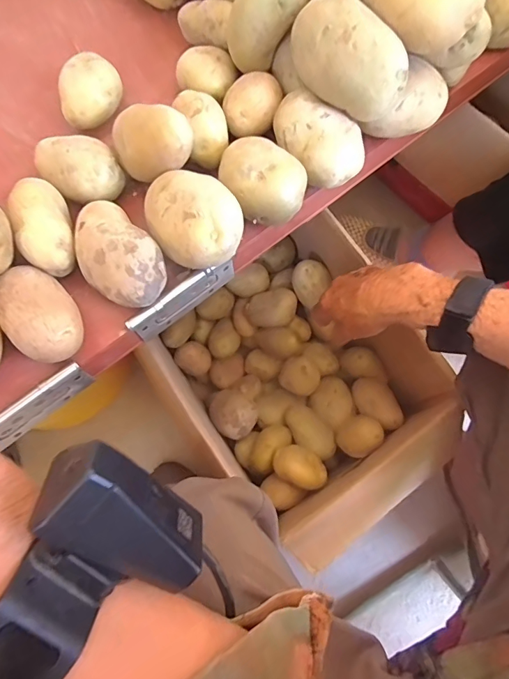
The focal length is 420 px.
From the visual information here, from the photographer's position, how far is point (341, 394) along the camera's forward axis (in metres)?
0.594

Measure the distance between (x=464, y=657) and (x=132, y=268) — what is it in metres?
0.368

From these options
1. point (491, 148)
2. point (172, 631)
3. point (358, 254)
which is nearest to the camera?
point (172, 631)

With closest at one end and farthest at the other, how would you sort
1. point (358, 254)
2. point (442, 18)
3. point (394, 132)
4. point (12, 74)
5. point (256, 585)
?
point (256, 585), point (442, 18), point (394, 132), point (12, 74), point (358, 254)

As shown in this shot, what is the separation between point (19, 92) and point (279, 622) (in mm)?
476

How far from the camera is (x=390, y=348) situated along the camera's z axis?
1.934ft

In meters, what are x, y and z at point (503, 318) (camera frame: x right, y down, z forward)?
(0.179, -0.015, 0.302)

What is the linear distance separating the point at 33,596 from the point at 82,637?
0.025 metres

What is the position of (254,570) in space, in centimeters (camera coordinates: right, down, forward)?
(0.0, 13.8, 25.1)

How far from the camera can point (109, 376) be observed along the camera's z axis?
0.753 meters

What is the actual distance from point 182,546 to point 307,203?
0.311 metres

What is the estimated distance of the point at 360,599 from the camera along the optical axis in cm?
63.9

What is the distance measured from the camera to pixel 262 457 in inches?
21.22

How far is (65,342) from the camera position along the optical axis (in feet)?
0.971

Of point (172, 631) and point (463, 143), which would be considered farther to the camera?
point (463, 143)

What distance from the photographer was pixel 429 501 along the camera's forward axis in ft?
2.203

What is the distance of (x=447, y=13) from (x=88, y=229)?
0.288 m

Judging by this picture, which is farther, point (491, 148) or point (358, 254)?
point (491, 148)

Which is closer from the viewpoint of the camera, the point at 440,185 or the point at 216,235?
the point at 216,235

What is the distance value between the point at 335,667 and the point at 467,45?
47.0cm

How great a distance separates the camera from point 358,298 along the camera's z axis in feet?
1.260

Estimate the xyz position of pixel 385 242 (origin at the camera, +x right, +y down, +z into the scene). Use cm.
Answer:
(23.1, -17.1, 73.8)

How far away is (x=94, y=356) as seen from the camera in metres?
0.321
